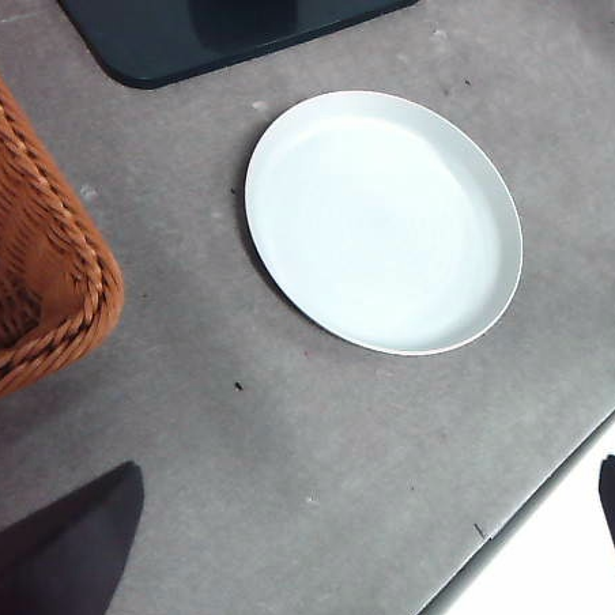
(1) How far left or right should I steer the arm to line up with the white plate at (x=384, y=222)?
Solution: Right by 6 millimeters
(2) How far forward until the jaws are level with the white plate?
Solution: 299 millimeters
